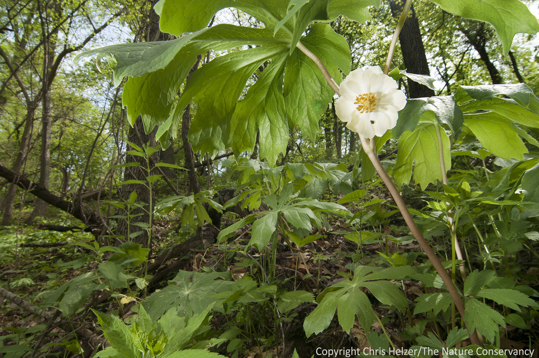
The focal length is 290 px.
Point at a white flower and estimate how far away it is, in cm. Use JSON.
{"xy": [369, 102], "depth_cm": 22.8}
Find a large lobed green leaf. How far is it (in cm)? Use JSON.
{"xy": [421, 155], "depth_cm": 34.7}
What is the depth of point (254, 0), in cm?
28.8
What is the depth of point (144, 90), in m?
0.279
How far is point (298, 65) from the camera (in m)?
0.325
